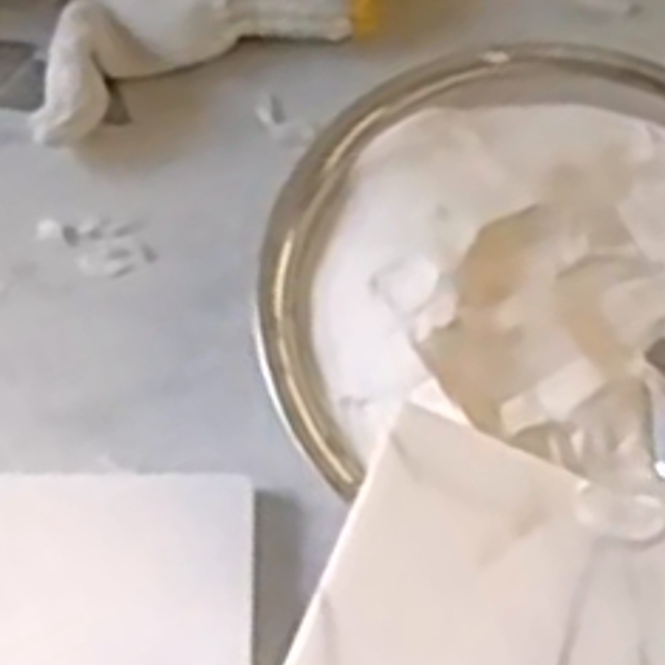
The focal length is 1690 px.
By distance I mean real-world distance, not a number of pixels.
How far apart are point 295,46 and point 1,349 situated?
0.410 ft

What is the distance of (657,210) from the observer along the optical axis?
1.481 ft

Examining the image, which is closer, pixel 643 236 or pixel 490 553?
pixel 490 553

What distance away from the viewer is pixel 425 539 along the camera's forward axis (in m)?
0.368

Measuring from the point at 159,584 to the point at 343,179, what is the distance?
113 mm

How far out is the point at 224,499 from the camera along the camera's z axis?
0.433m

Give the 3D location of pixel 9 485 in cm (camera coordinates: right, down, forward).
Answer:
(-8.0, 3.8, 43.0)

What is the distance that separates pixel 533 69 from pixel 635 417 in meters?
0.101

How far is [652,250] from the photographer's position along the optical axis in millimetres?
445

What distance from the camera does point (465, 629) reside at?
14.43 inches

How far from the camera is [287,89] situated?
0.494 m

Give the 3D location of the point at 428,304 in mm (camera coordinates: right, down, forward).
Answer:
(24, -7, 414)

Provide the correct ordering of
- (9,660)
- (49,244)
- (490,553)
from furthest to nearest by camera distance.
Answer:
1. (49,244)
2. (9,660)
3. (490,553)

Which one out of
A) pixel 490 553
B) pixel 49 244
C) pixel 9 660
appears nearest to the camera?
pixel 490 553

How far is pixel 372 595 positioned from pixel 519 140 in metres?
0.142

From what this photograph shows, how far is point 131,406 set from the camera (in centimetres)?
45.1

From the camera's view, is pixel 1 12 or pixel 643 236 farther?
pixel 1 12

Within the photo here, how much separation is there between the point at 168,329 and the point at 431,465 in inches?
4.58

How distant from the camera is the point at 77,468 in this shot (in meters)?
0.443

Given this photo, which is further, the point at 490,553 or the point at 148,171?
the point at 148,171

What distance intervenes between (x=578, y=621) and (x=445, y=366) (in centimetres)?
7.5

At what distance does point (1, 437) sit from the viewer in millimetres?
445

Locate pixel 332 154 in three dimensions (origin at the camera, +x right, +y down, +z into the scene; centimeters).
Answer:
(0.0, -4.7, 44.7)
